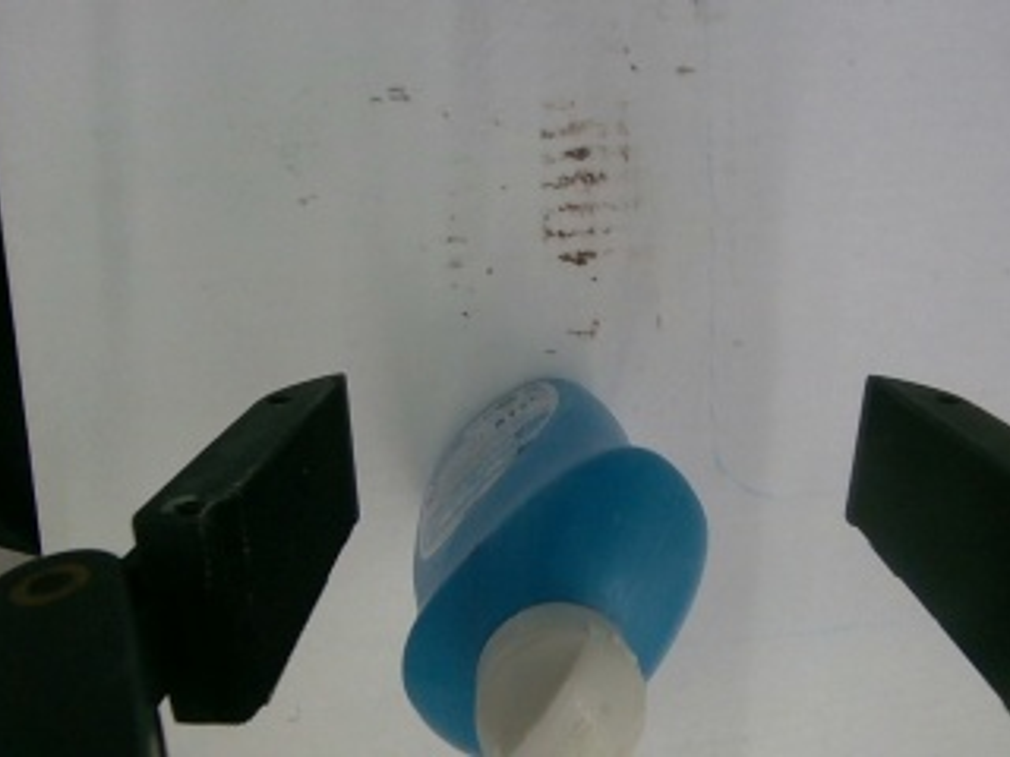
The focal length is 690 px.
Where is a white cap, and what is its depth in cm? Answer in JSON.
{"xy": [560, 670], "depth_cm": 12.6}
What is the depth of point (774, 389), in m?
0.326
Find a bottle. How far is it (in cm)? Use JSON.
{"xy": [560, 559], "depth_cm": 14.7}
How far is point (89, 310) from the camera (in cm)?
28.6
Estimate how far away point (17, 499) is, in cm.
39.2
